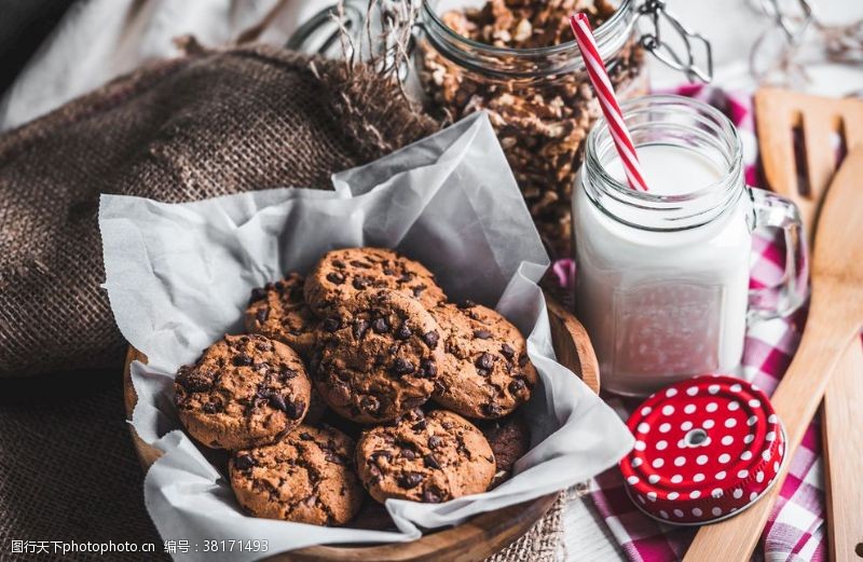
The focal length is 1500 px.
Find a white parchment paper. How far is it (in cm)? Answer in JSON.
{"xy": [293, 230], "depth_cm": 71.8}
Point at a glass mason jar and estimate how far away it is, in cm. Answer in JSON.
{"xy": [674, 247], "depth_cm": 65.9}
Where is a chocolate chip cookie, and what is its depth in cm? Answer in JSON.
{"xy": [367, 276], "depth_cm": 68.4}
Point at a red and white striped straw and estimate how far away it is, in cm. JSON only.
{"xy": [608, 100], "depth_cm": 65.7}
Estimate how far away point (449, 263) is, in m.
0.725
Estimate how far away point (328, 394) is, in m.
0.641
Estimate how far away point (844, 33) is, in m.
0.860
